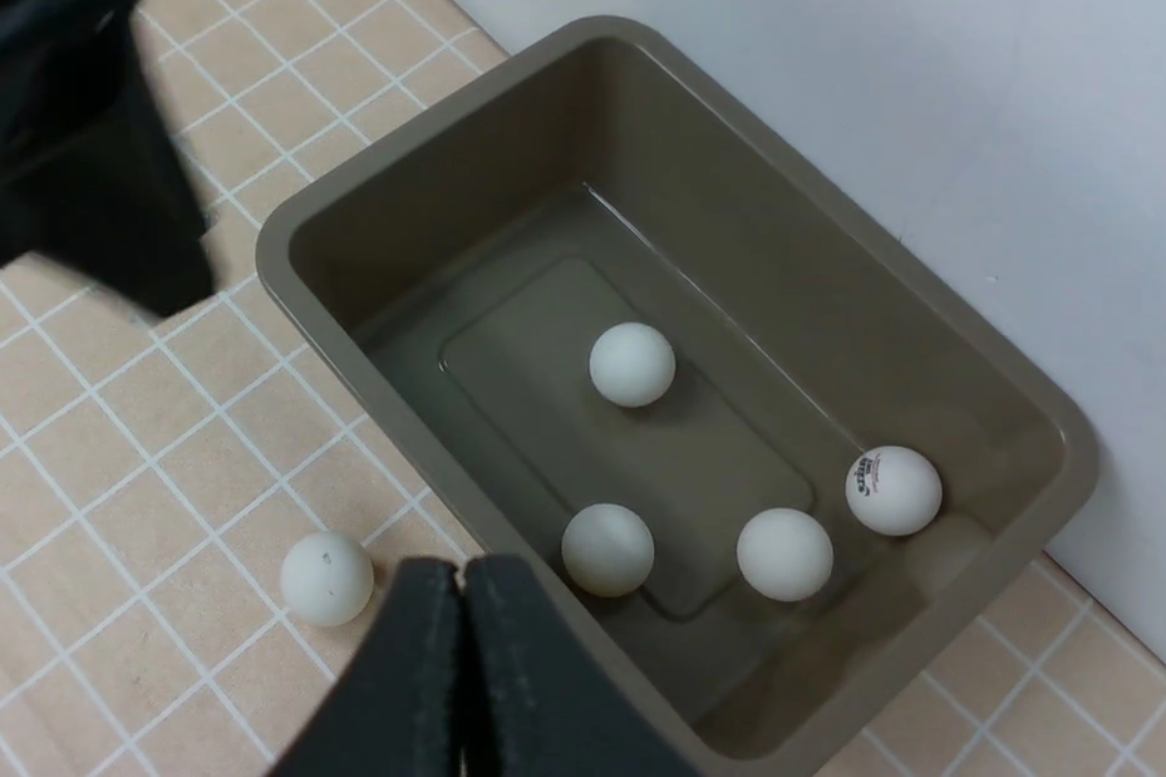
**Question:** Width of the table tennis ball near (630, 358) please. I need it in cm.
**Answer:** 4.0 cm

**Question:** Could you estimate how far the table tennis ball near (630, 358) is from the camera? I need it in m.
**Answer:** 0.533 m

